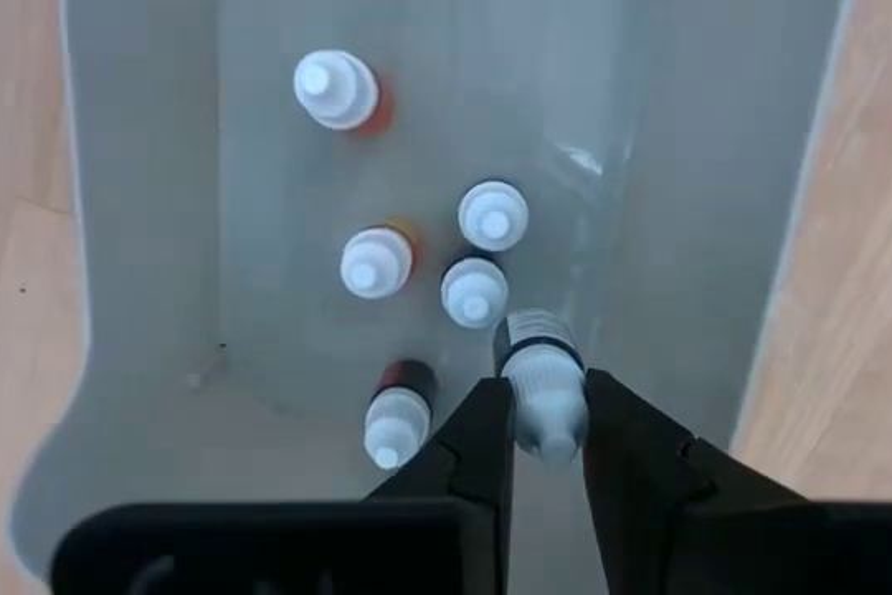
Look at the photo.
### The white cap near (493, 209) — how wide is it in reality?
about 1.9 cm

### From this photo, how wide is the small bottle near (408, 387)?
about 1.8 cm

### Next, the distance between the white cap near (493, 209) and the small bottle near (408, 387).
about 5.9 cm

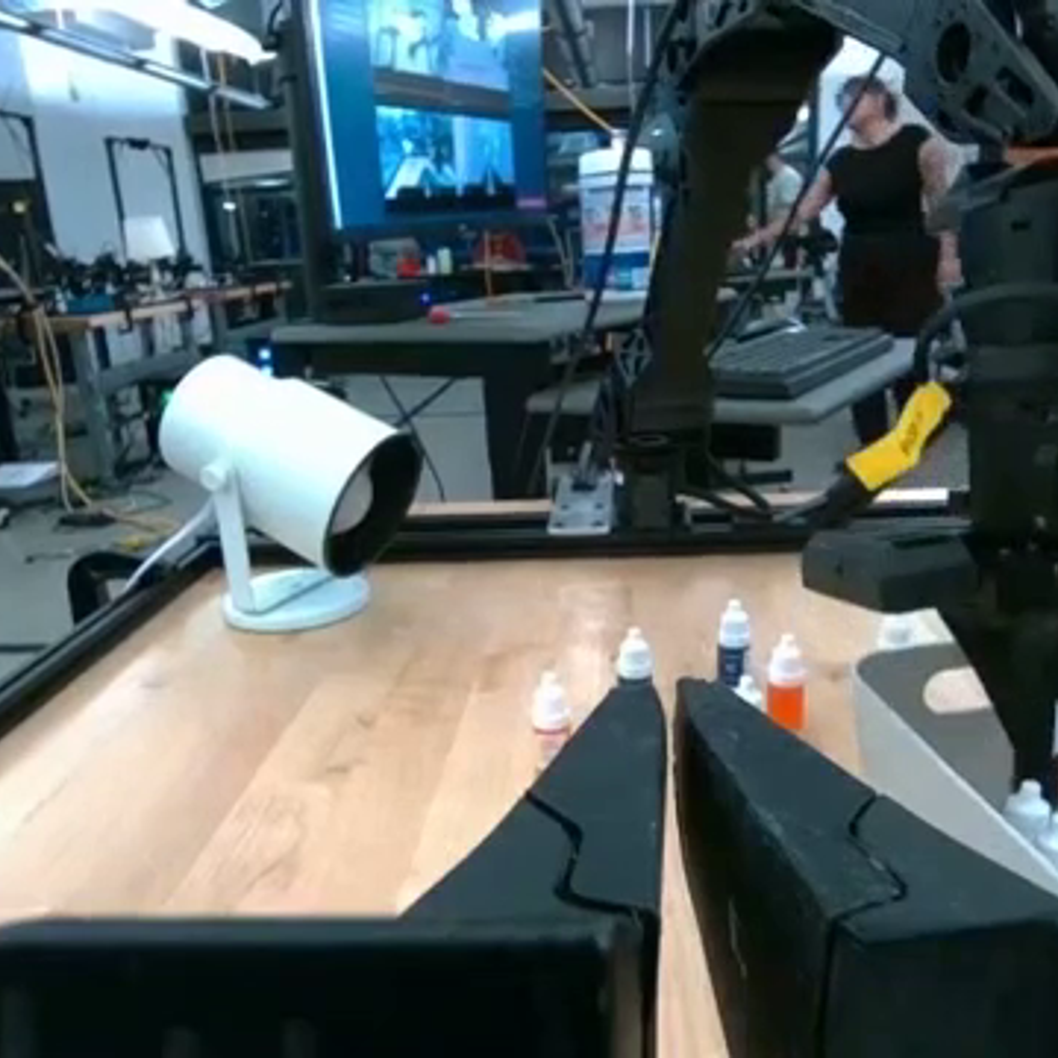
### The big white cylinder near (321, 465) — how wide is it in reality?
about 9.7 cm

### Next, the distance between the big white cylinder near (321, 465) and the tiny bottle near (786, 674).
about 30.2 cm

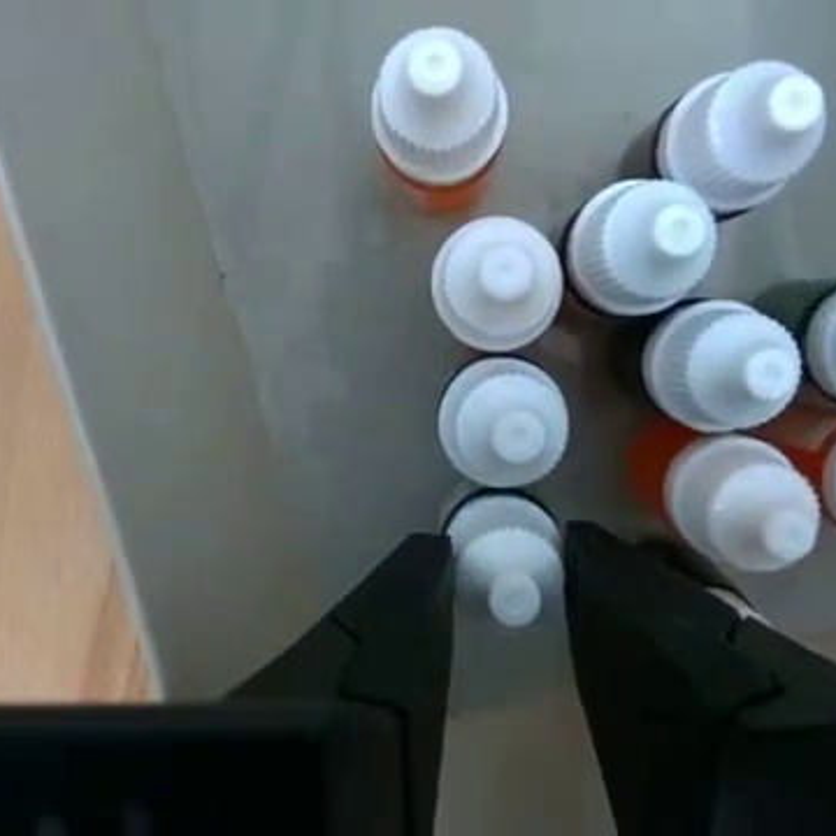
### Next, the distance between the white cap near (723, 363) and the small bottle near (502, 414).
about 2.8 cm

